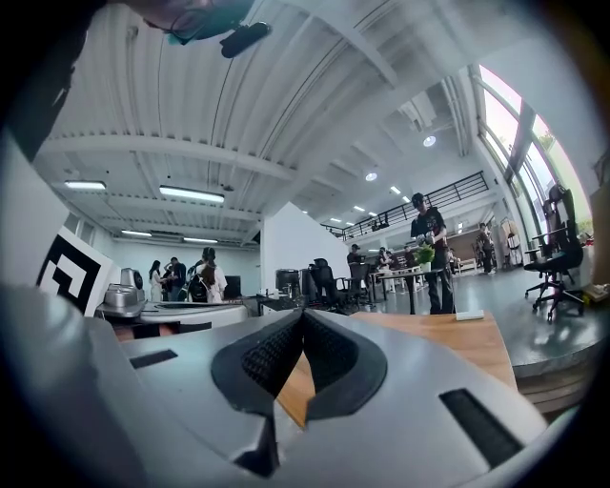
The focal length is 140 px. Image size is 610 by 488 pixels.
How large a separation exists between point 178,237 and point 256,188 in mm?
3941

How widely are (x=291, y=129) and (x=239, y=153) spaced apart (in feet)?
2.699

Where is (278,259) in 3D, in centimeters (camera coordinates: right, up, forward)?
(-72.5, -50.7, 377.4)

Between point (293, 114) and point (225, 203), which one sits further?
point (225, 203)

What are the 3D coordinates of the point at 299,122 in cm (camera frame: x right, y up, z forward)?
(-7.6, 144.4, 146.3)

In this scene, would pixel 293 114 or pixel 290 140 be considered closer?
pixel 293 114

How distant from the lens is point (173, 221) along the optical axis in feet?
11.720

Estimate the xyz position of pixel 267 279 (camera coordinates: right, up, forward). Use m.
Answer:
(-0.914, -0.924, 3.275)

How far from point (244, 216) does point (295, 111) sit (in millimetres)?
2811

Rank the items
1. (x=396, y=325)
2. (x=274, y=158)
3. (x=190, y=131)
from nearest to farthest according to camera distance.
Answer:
(x=396, y=325), (x=190, y=131), (x=274, y=158)

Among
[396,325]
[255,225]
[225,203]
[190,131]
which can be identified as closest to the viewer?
[396,325]

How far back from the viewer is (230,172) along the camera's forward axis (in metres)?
2.162

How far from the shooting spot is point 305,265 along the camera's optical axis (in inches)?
171.82

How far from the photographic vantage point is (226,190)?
2.067m

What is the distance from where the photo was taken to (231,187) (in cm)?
205.0

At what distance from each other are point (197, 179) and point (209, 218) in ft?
6.115

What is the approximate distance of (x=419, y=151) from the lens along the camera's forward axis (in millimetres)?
4482

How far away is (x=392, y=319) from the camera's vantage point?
0.855 m

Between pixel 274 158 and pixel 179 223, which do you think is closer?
pixel 274 158

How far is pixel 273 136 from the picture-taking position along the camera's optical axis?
162.8cm

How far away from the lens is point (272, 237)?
355.6cm

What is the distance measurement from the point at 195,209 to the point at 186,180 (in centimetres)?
99.4

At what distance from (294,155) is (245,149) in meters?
0.744
